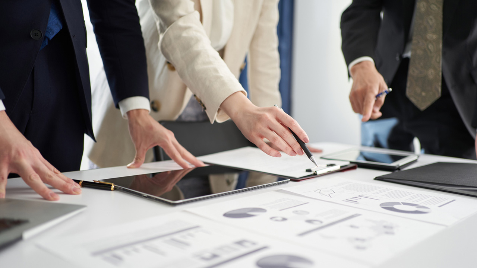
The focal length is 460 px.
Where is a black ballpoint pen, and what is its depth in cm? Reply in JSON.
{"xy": [303, 146], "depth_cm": 70.4}
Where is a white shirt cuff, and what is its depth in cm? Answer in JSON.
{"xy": [133, 105], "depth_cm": 90.9}
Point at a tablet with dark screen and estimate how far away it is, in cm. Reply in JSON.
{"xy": [194, 184], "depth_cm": 68.0}
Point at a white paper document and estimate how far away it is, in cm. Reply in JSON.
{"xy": [322, 225], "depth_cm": 52.8}
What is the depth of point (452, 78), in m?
1.094
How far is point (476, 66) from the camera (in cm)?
105.4
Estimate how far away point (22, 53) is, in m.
0.771
